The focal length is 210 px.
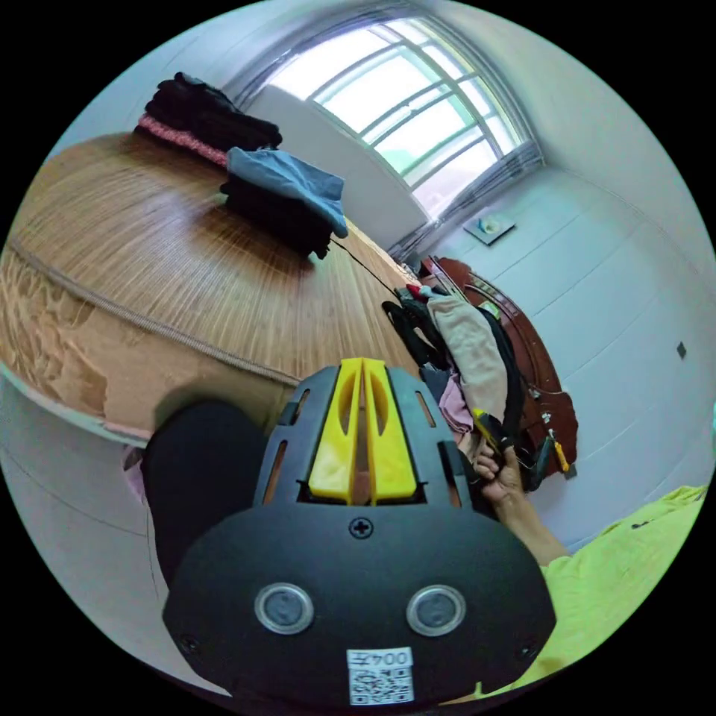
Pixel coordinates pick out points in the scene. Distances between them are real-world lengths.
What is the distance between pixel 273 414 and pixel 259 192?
1.911 feet

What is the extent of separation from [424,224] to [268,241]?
3.22 m

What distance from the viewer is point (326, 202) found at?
627mm

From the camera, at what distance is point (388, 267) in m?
1.79

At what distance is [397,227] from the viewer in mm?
2800

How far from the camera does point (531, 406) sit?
4.383ft

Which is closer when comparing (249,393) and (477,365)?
(249,393)

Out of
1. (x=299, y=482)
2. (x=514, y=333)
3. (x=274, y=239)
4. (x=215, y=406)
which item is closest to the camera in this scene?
(x=299, y=482)

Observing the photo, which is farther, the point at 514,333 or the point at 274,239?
the point at 514,333

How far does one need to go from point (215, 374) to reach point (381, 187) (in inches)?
127.71

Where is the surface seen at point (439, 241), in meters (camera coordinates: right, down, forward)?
(1.312, -2.027, 2.966)

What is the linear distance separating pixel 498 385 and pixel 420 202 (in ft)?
10.23

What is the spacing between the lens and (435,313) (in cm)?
111.8

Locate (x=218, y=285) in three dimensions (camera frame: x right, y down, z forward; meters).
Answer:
(-0.246, -0.137, 0.300)

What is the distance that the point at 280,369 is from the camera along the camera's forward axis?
316 millimetres

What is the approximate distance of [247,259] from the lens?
15.81 inches

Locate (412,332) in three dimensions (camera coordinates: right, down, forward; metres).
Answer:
(0.252, -0.155, 0.976)

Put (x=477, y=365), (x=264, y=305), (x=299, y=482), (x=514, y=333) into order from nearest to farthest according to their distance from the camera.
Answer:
(x=299, y=482) → (x=264, y=305) → (x=477, y=365) → (x=514, y=333)

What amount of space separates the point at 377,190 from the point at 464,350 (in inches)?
107.23

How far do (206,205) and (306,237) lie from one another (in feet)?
1.06

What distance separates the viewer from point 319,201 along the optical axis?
22.33 inches

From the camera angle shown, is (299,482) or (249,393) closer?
(299,482)

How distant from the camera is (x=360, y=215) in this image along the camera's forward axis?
257.0 cm
